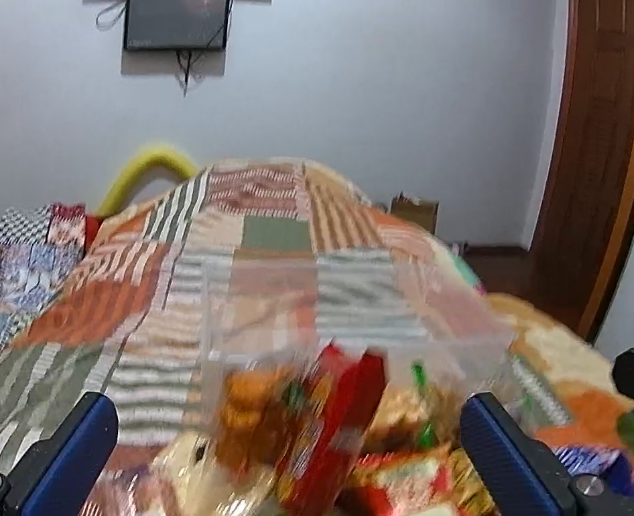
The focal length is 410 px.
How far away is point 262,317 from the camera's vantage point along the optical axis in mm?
447

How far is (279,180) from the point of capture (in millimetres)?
799

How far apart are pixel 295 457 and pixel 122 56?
1.630 m

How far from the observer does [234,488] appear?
0.198m

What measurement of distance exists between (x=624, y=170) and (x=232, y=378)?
2.159 m

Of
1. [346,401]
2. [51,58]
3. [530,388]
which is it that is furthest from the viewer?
[51,58]

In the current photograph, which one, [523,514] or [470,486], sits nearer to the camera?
[523,514]

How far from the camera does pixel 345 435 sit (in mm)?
151

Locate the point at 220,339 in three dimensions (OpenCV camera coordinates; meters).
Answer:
(-0.095, 0.081, 0.395)

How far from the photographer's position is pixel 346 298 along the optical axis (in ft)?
1.679

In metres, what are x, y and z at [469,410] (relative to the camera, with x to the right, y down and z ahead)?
(0.042, 0.041, 0.102)

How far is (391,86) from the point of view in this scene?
5.718 ft

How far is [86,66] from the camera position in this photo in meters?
1.298

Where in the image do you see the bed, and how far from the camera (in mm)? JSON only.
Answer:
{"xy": [261, 242], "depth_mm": 626}

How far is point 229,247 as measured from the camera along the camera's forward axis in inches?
23.58

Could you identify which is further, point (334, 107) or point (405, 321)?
point (334, 107)

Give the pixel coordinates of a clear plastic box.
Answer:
[342, 309]

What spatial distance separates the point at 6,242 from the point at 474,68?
2.088 m

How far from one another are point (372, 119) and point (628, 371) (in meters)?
1.798
